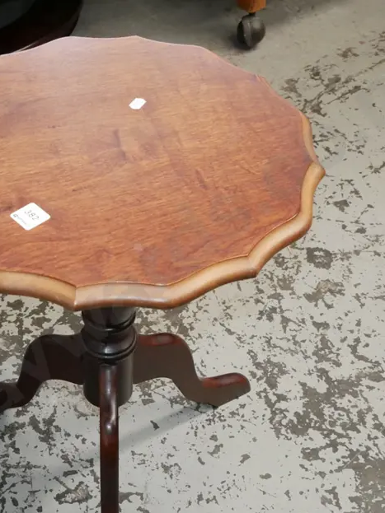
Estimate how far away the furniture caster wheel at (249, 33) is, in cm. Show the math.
Endpoints: (251, 13), (251, 49)
Physical size: about 7.2 cm
Size in pixels = 49 - 13 = 36 px
Focal length: about 980 px
Distance from the camera = focal length * physical size / size in pixels = 980 * 7.2 / 36 = 196.0 cm
